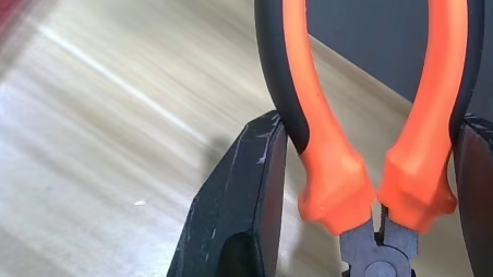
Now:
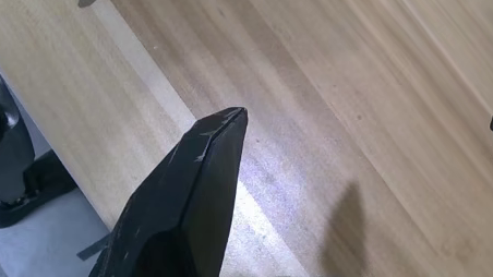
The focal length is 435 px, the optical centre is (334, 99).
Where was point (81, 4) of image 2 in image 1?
out of view
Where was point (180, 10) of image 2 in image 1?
out of view
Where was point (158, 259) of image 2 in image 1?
on the gripper
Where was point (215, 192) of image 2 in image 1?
on the gripper
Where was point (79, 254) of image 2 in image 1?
out of view
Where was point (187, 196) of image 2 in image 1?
on the gripper
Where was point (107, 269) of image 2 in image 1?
on the gripper
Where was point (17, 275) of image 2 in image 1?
out of view
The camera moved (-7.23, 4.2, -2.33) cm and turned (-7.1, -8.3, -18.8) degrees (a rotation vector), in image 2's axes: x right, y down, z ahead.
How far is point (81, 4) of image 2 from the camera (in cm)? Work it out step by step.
Same point in image 1: out of view, so can't triangulate
Depth by eye: about 20.1 cm
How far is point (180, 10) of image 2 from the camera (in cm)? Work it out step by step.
Same point in image 1: out of view, so can't triangulate
Depth by eye: about 21.5 cm
